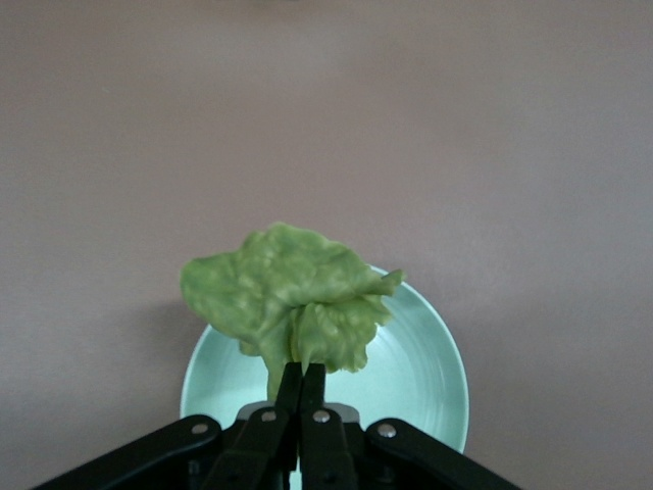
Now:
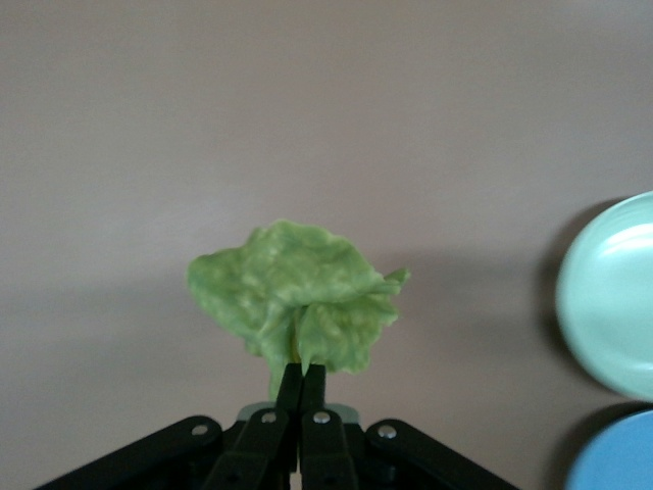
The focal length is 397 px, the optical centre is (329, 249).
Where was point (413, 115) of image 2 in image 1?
[4, 170]
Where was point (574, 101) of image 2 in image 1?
[233, 141]
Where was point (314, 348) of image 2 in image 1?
moved
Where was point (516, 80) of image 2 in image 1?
[155, 118]
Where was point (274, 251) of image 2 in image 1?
moved
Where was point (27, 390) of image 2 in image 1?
out of view
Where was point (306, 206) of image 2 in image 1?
out of view
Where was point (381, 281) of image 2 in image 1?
moved
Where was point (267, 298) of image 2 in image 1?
moved
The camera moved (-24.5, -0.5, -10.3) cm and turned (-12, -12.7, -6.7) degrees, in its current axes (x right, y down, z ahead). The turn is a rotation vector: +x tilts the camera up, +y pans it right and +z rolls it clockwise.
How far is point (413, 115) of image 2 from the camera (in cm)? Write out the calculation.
In image 1: (4, 170)
Lens distortion: small
Without the rotation = (4, 170) rotated by (12, 12.7, 6.7) degrees = (128, 65)
Parallax in x = 128 - 413 = -285 px
Pixels from centre = 128 - 329 = -201 px
Depth = (focal length × move right - pixels from centre × move ahead) / parallax = (397 × (-24.5) - (-201) × (-10.3)) / (-285) = (-9726.5 - 2070.3) / (-285) = -11796.8 / (-285) = 41.4 cm
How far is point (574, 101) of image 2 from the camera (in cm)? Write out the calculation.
In image 1: (233, 141)
Lens distortion: small
Without the rotation = (233, 141) rotated by (12, 12.7, 6.7) degrees = (338, 43)
Parallax in x = 338 - 574 = -236 px
Pixels from centre = 338 - 329 = 9 px
Depth = (focal length × move right - pixels from centre × move ahead) / parallax = (397 × (-24.5) - 9 × (-10.3)) / (-236) = (-9726.5 - (-92.7)) / (-236) = -9633.8 / (-236) = 40.8 cm
